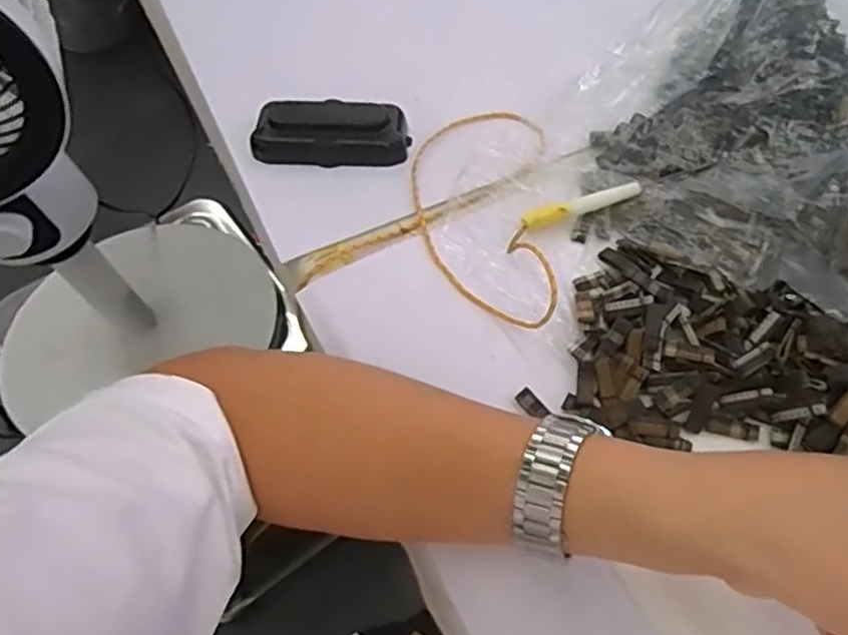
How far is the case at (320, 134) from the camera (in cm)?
47.7
